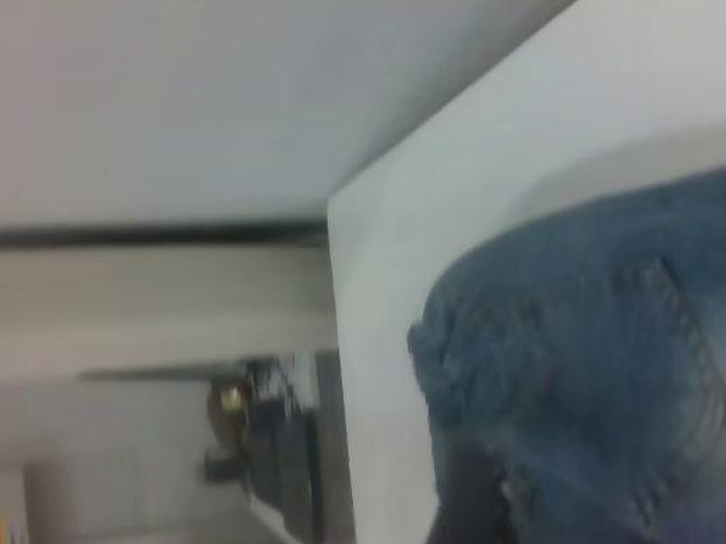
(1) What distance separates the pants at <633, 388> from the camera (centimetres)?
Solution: Roughly 35.5 centimetres.
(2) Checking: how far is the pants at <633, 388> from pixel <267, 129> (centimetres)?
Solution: Roughly 37.8 centimetres.
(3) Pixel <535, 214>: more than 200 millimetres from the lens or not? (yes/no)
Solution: Yes.
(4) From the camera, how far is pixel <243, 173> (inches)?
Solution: Roughly 29.7 inches.
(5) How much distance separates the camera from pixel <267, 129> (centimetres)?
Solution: Roughly 64.4 centimetres.
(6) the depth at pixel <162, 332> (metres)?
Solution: Roughly 0.946 metres.
